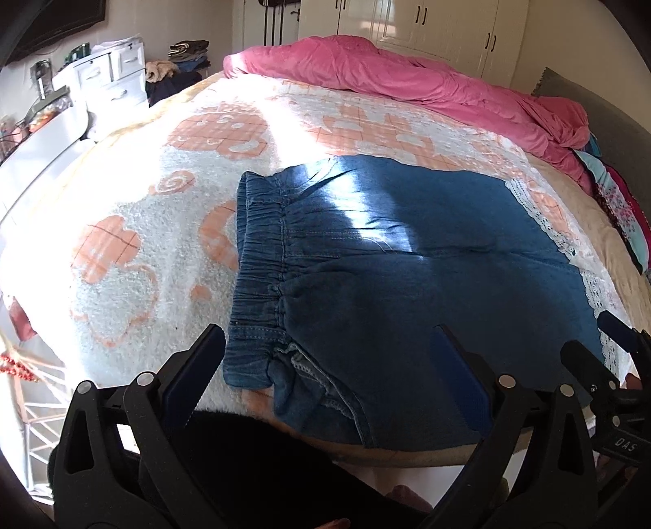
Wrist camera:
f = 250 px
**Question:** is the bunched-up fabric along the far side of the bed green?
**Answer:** no, it's pink

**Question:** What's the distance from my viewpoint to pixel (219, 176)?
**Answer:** ~27.8 centimeters.

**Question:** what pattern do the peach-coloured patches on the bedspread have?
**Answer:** a checked pattern

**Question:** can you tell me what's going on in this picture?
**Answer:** a blue garment with an elastic waistband is laid out on a bed in a bedroom, with black gripper arms in the foreground and white cabinets at the back.

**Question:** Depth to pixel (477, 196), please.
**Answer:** ~31.8 centimeters.

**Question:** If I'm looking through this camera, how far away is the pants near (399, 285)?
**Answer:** ~20.1 centimeters.

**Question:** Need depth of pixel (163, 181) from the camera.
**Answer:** ~26.6 centimeters.

